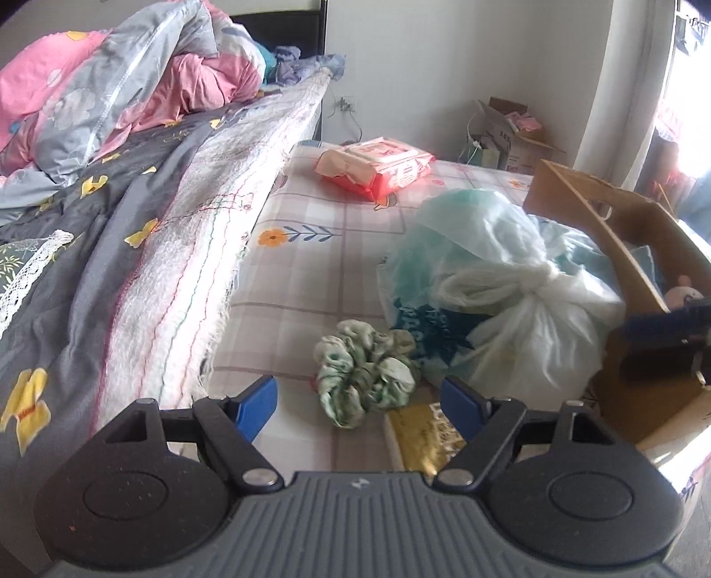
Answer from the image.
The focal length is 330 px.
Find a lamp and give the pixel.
I don't see a lamp.

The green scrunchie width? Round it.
3 inches.

